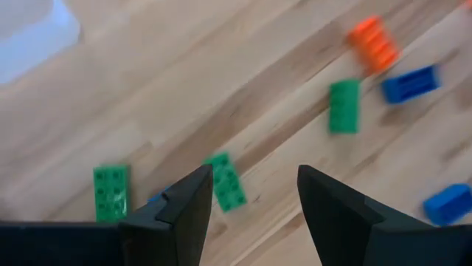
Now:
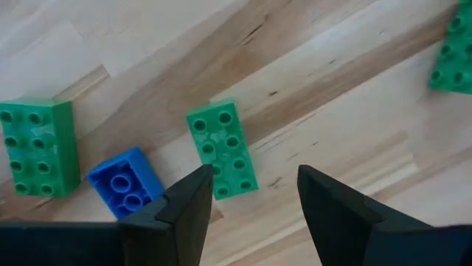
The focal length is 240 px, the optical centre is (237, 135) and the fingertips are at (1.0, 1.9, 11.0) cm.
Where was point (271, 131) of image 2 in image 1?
[249, 166]
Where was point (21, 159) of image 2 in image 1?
[104, 201]
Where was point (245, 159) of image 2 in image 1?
[238, 183]
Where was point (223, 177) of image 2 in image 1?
[226, 197]
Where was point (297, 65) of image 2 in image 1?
[258, 129]
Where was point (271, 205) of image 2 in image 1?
[256, 214]
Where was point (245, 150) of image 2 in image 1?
[237, 179]
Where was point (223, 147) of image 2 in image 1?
[224, 179]
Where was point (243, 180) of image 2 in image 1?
[238, 197]
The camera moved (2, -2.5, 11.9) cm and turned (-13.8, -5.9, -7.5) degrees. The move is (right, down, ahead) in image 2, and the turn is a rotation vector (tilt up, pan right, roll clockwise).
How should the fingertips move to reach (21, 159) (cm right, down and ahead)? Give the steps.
Same point in image 1: (104, 201)
Lens distortion: small
Corrected for the turn = (104, 201) rotated by (13.8, 5.9, 7.5) degrees = (135, 125)
Disparity in x = 135 − 21 = 114 px
Pixels from centre = 135 − 237 = -102 px
Depth = (focal length × move right − pixels from centre × move ahead) ÷ disparity = (240 × 2 − (-102) × 11.9) ÷ 114 = (480 − (-1213.8)) ÷ 114 = 1693.8 ÷ 114 = 14.9 cm
Right of the camera ≈ -13.7 cm
Down from the camera ≈ 1.5 cm
From the fingertips = (right, down, depth) − fingertips = (-13.7, 1.5, 14.9) − (1.0, 1.9, 11.0) = (-14.7, -0.4, 3.9) cm
Between the fingers? no
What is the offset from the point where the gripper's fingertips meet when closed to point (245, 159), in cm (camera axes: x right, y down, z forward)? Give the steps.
Same point in image 1: (238, 183)
Lens distortion: small
Corrected for the turn = (238, 183) rotated by (13.8, 5.9, 7.5) degrees = (260, 126)
Disparity in y = 126 − 159 = -33 px
Pixels from centre = 126 − 135 = -9 px
Depth = (focal length × move down − pixels from centre × move ahead) ÷ disparity = (240 × (-2.5) − (-9) × 11.9) ÷ (-33) = (-600 − (-107.1)) ÷ (-33) = -492.9 ÷ (-33) = 14.9 cm
Right of the camera = (x − centre x) × depth ÷ focal length = (245 − 237) × 14.9 ÷ 240 = 0.5 cm
Down from the camera = (y − centre y) × depth ÷ focal length = (159 − 135) × 14.9 ÷ 240 = 1.5 cm
From the fingertips = (right, down, depth) − fingertips = (0.5, 1.5, 14.9) − (1.0, 1.9, 11.0) = (-0.5, -0.4, 3.9) cm
Between the fingers? no
